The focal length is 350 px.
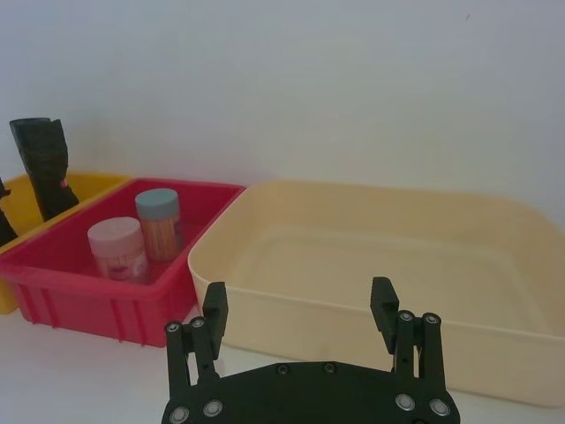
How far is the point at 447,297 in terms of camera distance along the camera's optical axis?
1.254 feet

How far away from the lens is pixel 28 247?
347 mm

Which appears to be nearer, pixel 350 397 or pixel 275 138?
pixel 350 397

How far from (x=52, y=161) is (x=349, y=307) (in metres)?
0.420

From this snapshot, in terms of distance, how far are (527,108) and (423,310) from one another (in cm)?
26.1

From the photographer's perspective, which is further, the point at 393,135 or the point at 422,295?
the point at 393,135

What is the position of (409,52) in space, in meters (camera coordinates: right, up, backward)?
(0.145, 0.182, -0.396)

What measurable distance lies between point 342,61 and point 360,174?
144 millimetres

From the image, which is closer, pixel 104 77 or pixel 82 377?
pixel 82 377

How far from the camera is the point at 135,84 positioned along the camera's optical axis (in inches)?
19.01

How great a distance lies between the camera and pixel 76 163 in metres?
0.560

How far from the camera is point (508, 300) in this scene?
0.376 metres

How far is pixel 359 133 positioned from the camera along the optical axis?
17.56 inches

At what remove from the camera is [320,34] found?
1.334 feet

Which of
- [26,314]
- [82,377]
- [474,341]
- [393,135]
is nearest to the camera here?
[474,341]

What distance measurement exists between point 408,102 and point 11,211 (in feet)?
1.872

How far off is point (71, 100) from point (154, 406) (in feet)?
1.496

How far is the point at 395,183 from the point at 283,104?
0.180 meters

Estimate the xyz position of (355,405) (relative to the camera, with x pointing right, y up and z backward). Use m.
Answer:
(0.021, -0.056, -0.099)

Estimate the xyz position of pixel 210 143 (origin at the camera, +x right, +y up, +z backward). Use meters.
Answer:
(-0.103, 0.097, -0.496)

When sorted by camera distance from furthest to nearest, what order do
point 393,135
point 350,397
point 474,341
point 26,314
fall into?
point 393,135 > point 26,314 > point 474,341 > point 350,397

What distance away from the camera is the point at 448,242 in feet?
1.527

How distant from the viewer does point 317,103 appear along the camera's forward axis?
17.39 inches
